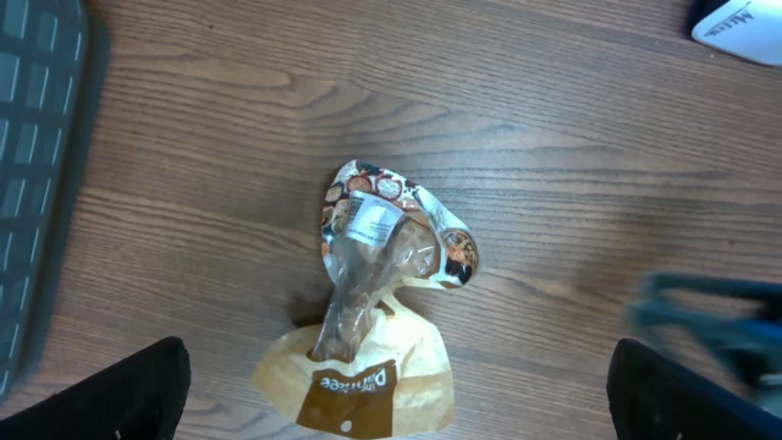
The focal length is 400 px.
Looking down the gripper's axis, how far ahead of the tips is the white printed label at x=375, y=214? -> Approx. 192mm.
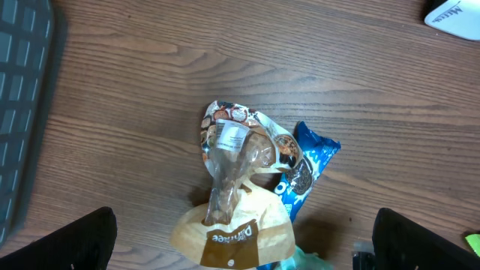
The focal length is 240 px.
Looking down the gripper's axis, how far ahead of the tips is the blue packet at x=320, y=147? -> Approx. 192mm.
